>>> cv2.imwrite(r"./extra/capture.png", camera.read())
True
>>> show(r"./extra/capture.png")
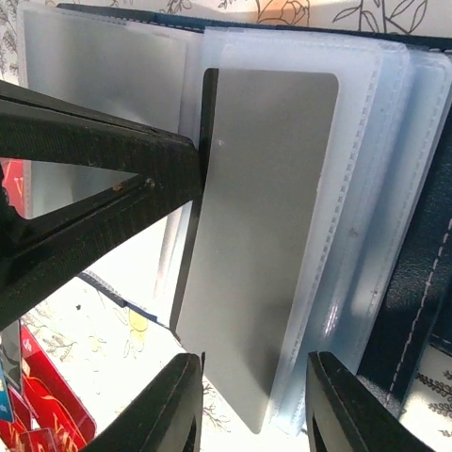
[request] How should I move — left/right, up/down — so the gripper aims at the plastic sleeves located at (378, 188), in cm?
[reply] 2.5 cm right, then 4.2 cm up.
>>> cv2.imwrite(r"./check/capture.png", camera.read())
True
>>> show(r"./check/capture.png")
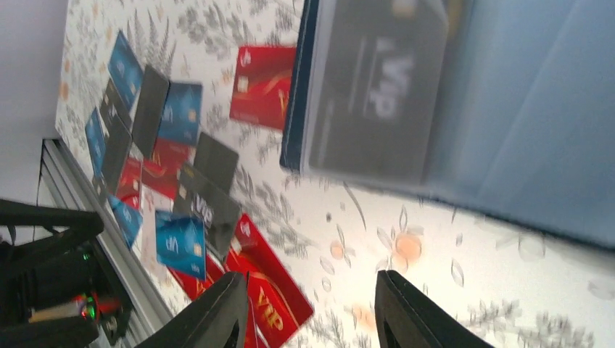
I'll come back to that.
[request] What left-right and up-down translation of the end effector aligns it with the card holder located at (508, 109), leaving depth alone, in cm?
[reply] 7.6 cm right, then 4.3 cm up.
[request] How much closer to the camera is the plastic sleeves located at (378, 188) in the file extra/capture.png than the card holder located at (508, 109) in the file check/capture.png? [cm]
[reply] 3.5 cm.
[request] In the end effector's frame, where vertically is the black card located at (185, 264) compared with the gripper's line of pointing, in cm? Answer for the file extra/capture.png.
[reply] 0.5 cm up.
